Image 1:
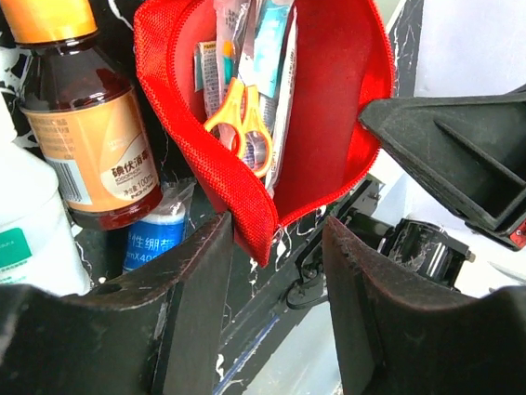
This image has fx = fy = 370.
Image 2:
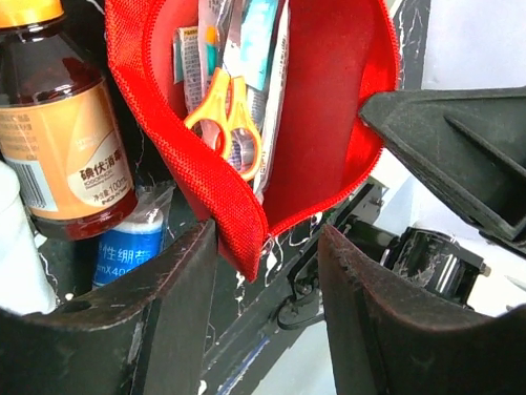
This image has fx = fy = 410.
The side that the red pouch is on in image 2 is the right.
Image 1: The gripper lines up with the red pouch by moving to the right.
